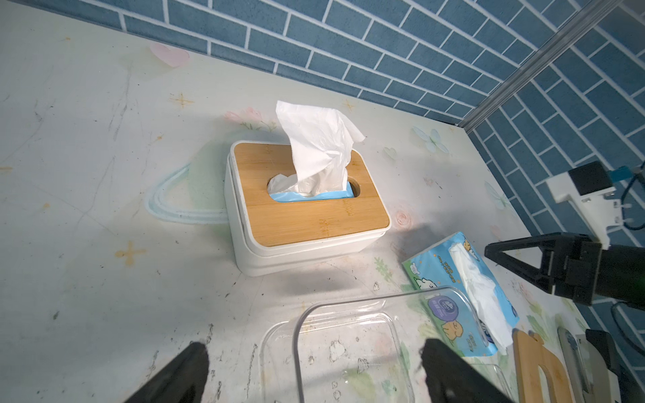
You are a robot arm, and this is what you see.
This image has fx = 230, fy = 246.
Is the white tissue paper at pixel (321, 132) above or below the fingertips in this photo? Above
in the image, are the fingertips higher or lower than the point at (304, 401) Higher
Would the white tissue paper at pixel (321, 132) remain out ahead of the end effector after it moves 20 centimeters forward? No
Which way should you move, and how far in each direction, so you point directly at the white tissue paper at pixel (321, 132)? 0.5 centimeters to the right / 6.0 centimeters up
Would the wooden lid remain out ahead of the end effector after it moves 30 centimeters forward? No
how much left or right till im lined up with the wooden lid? 1.6 centimeters to the left
